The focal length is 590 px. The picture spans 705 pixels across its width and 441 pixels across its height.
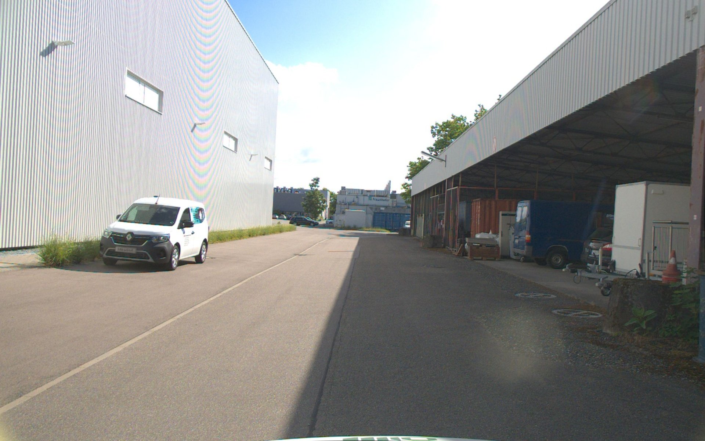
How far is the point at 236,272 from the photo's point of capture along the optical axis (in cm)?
1630

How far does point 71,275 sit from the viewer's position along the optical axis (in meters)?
12.7

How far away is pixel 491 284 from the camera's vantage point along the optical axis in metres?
14.7

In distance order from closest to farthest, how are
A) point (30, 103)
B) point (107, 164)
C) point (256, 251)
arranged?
point (30, 103)
point (107, 164)
point (256, 251)

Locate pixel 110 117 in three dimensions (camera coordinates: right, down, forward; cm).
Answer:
(-922, -354, 2204)

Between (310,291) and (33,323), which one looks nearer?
(33,323)

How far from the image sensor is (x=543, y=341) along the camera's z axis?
762 cm

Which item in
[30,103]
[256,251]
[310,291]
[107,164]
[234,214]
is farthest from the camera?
[234,214]

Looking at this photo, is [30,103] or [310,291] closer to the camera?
[310,291]

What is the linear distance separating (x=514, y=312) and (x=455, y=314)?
1.06 meters

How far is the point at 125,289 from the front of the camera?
11.5 m

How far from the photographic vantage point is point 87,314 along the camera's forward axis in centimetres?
882

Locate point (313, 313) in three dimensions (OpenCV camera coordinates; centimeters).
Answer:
(-73, 149, 967)

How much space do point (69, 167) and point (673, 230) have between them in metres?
17.4

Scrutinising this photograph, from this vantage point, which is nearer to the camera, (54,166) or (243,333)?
(243,333)

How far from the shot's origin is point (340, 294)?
12.0 metres

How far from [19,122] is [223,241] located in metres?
14.2

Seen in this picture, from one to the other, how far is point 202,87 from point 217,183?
22.0 feet

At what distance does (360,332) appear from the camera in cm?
803

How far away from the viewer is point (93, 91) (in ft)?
67.8

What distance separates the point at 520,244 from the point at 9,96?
55.0 ft

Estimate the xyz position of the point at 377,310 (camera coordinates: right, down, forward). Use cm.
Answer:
(32, 151, 1008)

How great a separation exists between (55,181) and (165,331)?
12679mm
